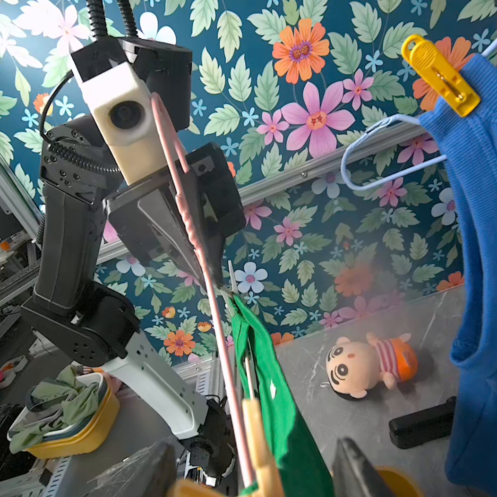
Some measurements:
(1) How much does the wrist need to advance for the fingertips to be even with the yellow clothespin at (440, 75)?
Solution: Around 15.6 cm forward.
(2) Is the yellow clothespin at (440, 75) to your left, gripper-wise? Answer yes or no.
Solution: no
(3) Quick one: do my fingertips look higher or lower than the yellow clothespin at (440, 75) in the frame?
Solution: The fingertips are lower in the frame.
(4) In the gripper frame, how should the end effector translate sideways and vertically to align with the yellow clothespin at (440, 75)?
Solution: It's 11.3 cm right and 10.3 cm up in the gripper's frame.
